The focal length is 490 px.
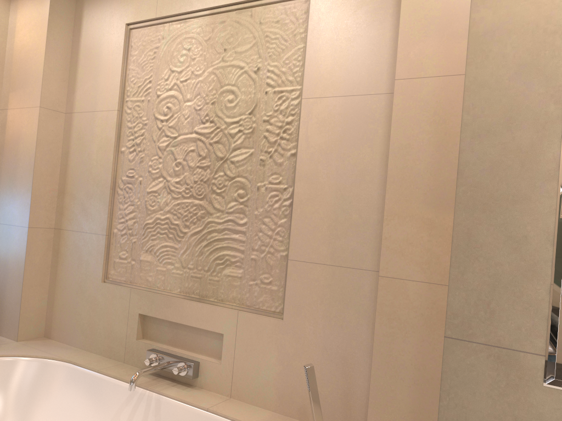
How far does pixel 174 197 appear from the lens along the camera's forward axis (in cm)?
228

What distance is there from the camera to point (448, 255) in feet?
4.80

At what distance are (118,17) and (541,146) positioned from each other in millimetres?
2380

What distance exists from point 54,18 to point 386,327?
7.68ft

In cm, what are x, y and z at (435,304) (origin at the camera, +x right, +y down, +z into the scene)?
(47, 28, 147)

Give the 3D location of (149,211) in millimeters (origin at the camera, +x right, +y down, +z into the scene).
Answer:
(-639, 4, 2356)

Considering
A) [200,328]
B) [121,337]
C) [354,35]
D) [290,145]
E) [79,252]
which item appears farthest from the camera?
[79,252]

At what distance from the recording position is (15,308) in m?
2.57

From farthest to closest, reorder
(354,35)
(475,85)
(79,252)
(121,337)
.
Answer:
(79,252), (121,337), (354,35), (475,85)

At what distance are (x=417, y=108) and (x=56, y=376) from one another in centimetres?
201

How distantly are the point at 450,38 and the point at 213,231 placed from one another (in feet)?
4.00

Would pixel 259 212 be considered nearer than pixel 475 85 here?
No

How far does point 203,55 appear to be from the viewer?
7.35 ft

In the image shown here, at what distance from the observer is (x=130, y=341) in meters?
2.33

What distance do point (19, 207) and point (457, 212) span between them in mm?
2510

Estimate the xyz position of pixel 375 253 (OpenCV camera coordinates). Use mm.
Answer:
(336, 154, 1735)

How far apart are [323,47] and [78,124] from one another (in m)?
1.47

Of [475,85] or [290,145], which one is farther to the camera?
[290,145]

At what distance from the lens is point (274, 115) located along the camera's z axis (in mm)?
2024

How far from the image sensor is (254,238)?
6.68ft

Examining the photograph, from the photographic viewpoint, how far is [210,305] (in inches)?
82.6

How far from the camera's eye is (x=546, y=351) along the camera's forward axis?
0.66m

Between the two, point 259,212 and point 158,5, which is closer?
point 259,212
